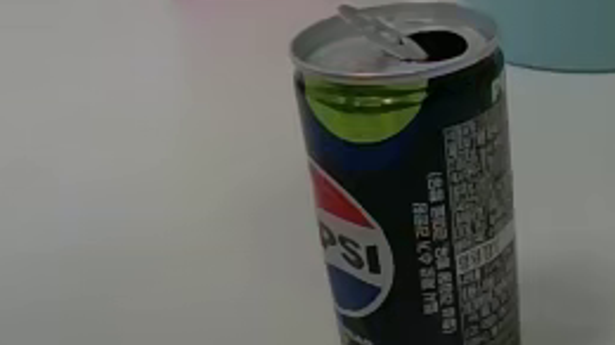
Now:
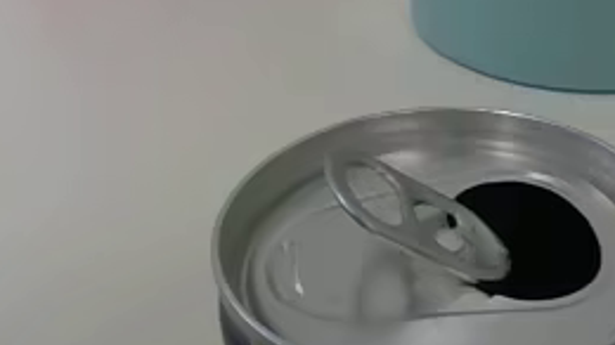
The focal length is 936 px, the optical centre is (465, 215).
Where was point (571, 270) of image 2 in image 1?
[452, 52]
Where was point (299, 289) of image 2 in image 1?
[326, 61]
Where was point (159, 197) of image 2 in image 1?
[275, 142]
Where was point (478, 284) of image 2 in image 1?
[406, 59]
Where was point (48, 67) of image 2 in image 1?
[200, 72]
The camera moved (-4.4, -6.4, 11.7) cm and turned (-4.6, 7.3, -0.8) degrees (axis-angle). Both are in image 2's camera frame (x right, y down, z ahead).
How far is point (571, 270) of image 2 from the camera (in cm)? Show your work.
In image 1: (452, 52)
Lens distortion: small
Corrected for the turn = (452, 52) rotated by (4.6, -7.3, 0.8) degrees = (333, -30)
Parallax in y = -30 - 270 = -300 px
Pixels from centre = -30 - 215 = -245 px
Depth = (focal length × move down - pixels from centre × move ahead) / parallax = (936 × (-6.4) - (-245) × 11.7) / (-300) = (-5990.4 - (-2866.5)) / (-300) = -3123.9 / (-300) = 10.4 cm
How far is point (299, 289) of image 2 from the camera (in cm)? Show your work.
In image 1: (326, 61)
Lens distortion: small
Corrected for the turn = (326, 61) rotated by (4.6, -7.3, 0.8) degrees = (200, -26)
Parallax in y = -26 - 289 = -315 px
Pixels from centre = -26 - 215 = -241 px
Depth = (focal length × move down - pixels from centre × move ahead) / parallax = (936 × (-6.4) - (-241) × 11.7) / (-315) = (-5990.4 - (-2819.7)) / (-315) = -3170.7 / (-315) = 10.1 cm
